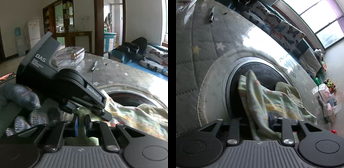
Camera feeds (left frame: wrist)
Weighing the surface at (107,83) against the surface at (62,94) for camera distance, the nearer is the surface at (62,94).
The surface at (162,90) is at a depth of 35 centimeters.
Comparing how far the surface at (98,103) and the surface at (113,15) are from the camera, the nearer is the surface at (98,103).
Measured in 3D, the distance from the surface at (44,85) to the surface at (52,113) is 4 centimeters.
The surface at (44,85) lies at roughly 14 centimeters from the camera.
